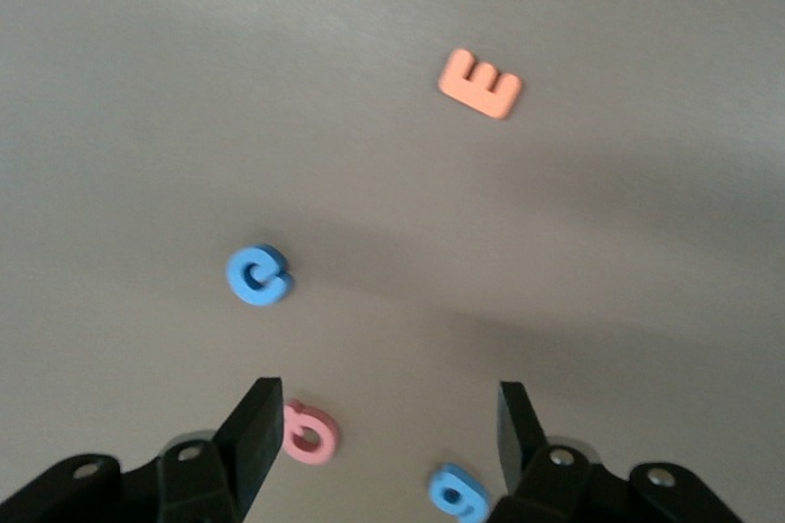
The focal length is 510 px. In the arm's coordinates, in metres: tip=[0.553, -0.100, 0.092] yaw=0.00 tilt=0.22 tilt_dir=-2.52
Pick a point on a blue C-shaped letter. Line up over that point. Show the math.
Blue C-shaped letter: pixel (261, 275)
Going straight down, the gripper lands at: (436, 304)
Offset right in the picture ≈ -0.092 m
Offset up in the picture ≈ 0.014 m
Picture right, in the arm's axes = (cos(yaw), sin(yaw)) = (cos(0.00), sin(0.00)) = (1.000, 0.000)
Picture up, in the arm's axes = (-sin(yaw), cos(yaw)) = (0.000, 1.000)
Move = offset right * picture right + offset up * picture up = -0.092 * (1.000, 0.000) + 0.014 * (0.000, 1.000) = (-0.092, 0.014) m
Target = tip + move = (0.553, -0.100) + (-0.092, 0.014) = (0.461, -0.086) m
Distance to move = sqrt((-0.092)^2 + 0.014^2) = 0.093 m
Lined up before moving (within 0.02 m)? 0.093 >= 0.02, so no
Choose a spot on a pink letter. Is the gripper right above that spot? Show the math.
Pink letter: pixel (311, 433)
Going straight down, the gripper lands at: (436, 304)
Offset right in the picture ≈ -0.074 m
Offset up in the picture ≈ -0.083 m
Picture right, in the arm's axes = (cos(yaw), sin(yaw)) = (cos(0.00), sin(0.00)) = (1.000, 0.000)
Picture up, in the arm's axes = (-sin(yaw), cos(yaw)) = (0.000, 1.000)
Move = offset right * picture right + offset up * picture up = -0.074 * (1.000, 0.000) + (-0.083) * (0.000, 1.000) = (-0.074, -0.083) m
Target = tip + move = (0.553, -0.100) + (-0.074, -0.083) = (0.479, -0.183) m
Distance to move = sqrt((-0.074)^2 + (-0.083)^2) = 0.111 m
Lined up (within 0.02 m)? 0.111 >= 0.02, so no
